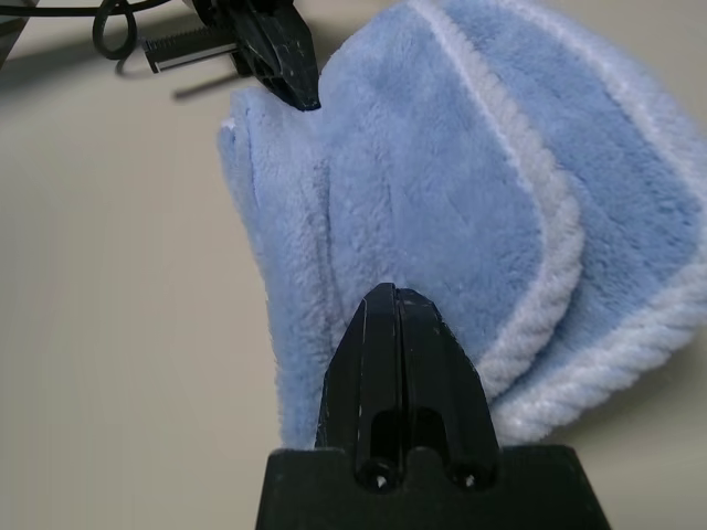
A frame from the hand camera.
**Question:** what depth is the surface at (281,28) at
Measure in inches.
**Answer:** It's about 8.5 in away.

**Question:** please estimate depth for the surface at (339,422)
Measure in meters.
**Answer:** The surface at (339,422) sits about 0.079 m away.

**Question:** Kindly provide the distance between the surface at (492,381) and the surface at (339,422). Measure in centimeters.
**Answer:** Close to 5.1 cm.

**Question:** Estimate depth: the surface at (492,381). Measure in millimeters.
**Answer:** About 112 mm.

